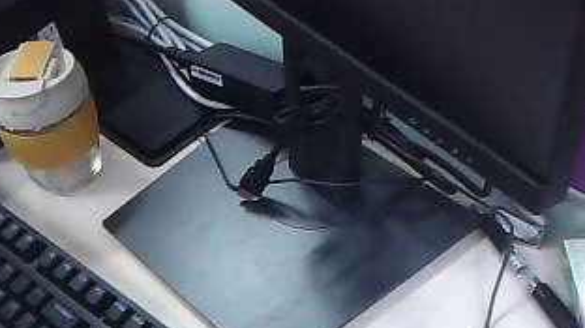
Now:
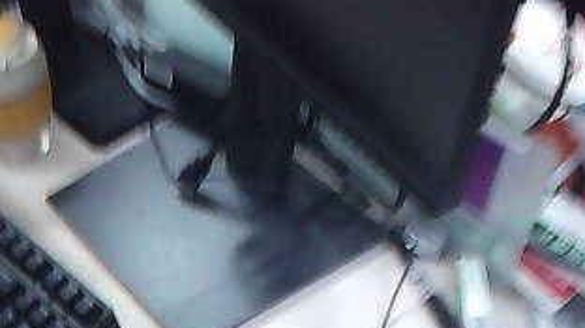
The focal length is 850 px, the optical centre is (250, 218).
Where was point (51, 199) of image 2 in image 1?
[108, 223]
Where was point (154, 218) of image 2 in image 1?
[219, 232]
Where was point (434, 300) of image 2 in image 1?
[542, 290]
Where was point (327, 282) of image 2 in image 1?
[416, 281]
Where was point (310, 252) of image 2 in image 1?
[393, 249]
